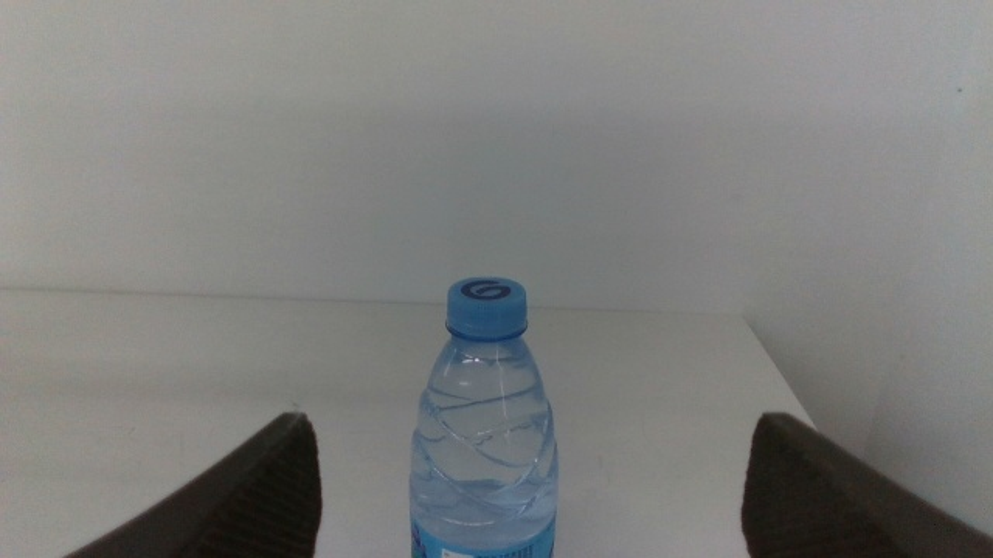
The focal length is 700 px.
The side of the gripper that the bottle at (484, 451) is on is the left.
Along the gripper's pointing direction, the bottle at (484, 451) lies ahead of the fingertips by 0.13m.
